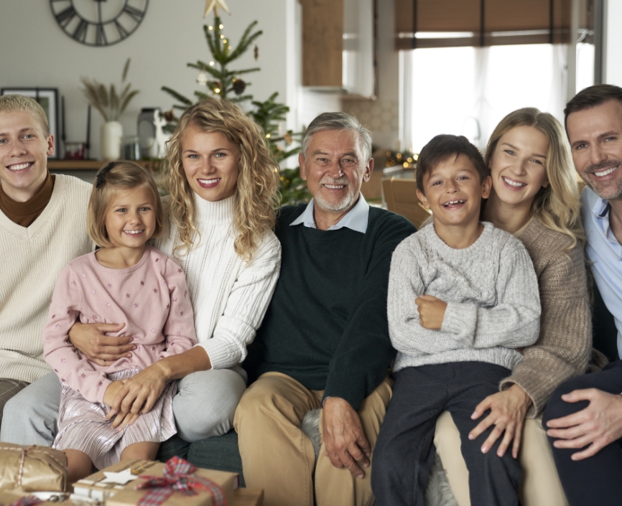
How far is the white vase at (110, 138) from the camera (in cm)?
472.3
